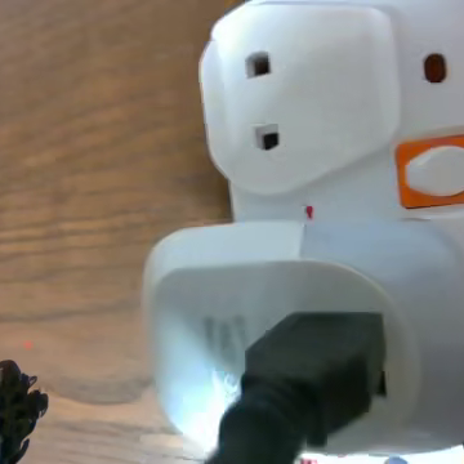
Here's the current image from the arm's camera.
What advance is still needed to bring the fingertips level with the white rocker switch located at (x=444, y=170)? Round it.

2 cm

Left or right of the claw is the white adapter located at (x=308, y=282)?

Right

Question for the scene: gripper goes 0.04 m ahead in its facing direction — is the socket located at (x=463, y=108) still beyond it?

No

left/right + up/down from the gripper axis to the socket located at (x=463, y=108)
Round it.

Right by 5 cm / up by 6 cm

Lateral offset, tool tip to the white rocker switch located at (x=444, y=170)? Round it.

Right by 5 cm

